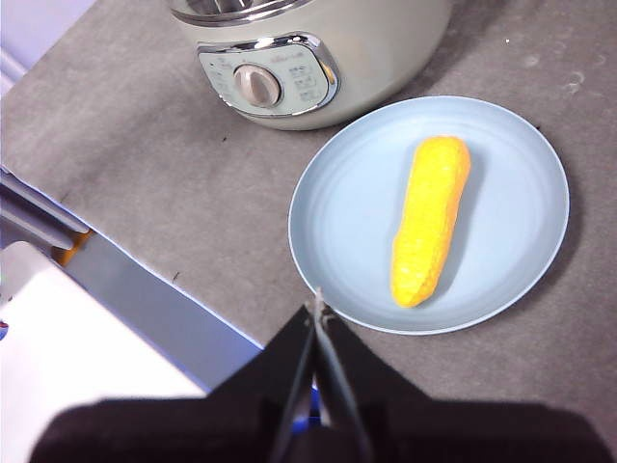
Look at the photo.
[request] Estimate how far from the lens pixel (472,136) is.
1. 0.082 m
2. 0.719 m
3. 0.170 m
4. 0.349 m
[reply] 4
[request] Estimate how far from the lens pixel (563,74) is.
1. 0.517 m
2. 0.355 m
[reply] 2
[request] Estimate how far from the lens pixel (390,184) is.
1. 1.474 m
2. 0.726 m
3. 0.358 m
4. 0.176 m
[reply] 3
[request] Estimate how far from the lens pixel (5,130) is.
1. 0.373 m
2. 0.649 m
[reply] 2
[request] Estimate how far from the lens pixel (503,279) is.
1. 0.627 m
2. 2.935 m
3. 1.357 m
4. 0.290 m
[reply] 4
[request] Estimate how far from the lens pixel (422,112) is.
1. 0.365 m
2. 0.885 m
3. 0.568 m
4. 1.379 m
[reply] 1
